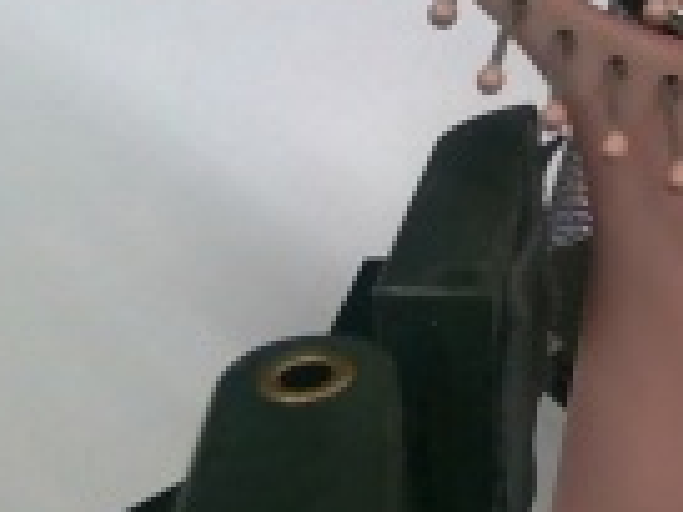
From the viewpoint of this shot, is the handle seen at <675, 479> under 0.056 m away?
a) No b) Yes
a
Which is farther out, pixel <168, 228> or pixel <489, 343>?
a) pixel <489, 343> b) pixel <168, 228>
b
For this image, determine the depth of pixel <379, 158>.
a) 0.792 m b) 0.515 m c) 0.335 m d) 1.219 m
c
Estimate the camera's range to pixel <369, 213>.
a) 0.309 m b) 0.459 m
a
